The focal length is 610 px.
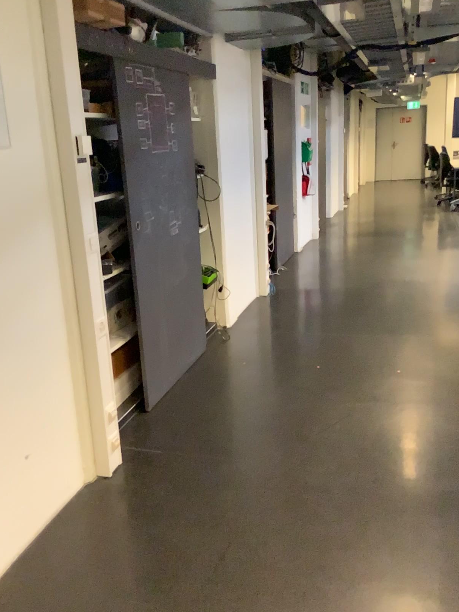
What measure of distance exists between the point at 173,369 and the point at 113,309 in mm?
734

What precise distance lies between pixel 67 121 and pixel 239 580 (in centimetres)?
186

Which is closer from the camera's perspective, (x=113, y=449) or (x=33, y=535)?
(x=33, y=535)

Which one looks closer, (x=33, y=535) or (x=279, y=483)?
(x=33, y=535)

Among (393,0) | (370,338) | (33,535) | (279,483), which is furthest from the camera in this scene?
(370,338)

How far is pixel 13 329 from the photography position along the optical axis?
2229 millimetres

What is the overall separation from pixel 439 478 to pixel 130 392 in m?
1.63

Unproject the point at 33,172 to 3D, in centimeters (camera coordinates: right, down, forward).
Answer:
(-76, -51, 231)

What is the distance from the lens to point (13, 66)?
2173mm

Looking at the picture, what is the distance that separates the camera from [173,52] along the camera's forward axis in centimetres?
368

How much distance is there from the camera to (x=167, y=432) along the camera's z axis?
3.19 m

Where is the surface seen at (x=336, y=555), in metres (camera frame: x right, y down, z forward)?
(0.38, 0.90, 2.21)

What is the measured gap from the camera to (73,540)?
7.72ft

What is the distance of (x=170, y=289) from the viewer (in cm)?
377

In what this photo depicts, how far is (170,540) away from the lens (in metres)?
2.33

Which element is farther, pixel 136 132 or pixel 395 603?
pixel 136 132

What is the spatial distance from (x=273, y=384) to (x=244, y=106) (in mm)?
2439

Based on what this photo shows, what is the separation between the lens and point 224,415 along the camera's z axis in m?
3.36

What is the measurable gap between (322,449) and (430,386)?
3.28 ft

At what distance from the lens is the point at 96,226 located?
3.32m

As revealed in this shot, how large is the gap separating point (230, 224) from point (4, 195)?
2.83m

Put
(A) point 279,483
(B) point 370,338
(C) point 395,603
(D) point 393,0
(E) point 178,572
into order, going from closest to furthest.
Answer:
(C) point 395,603 < (E) point 178,572 < (A) point 279,483 < (D) point 393,0 < (B) point 370,338

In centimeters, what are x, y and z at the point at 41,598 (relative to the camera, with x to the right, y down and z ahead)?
(-64, 99, 206)
